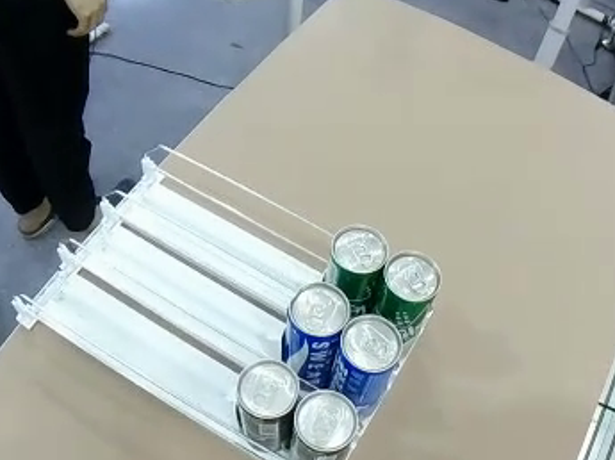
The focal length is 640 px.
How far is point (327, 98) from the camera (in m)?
0.832
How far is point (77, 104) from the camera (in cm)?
124.3
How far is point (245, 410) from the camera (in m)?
0.514
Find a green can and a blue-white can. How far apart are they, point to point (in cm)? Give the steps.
Green can: pixel (412, 277), depth ≈ 56.0 cm
Blue-white can: pixel (318, 309), depth ≈ 53.5 cm
Offset in the image plane ≈ 8.7 cm
Depth offset = 56.0 - 53.5 = 2.5 cm
Total distance = √(offset in the image plane² + depth offset²) = √(8.7² + 2.5²) = 9.1 cm
